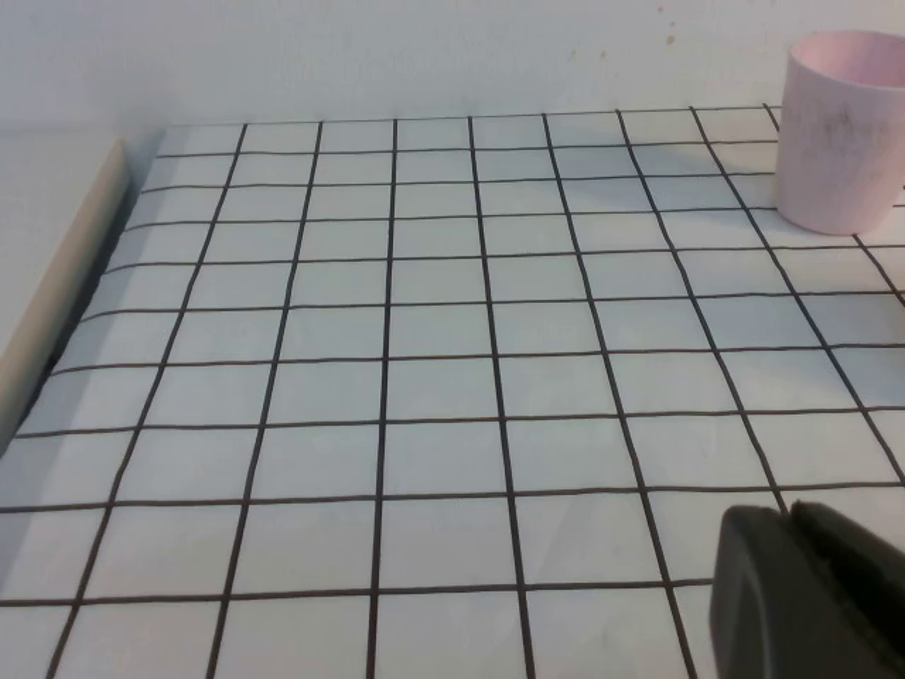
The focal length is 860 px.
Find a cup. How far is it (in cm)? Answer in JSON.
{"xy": [847, 130], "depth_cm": 39.8}
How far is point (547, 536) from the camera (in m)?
0.293
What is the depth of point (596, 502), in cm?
30.4
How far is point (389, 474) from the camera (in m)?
0.315
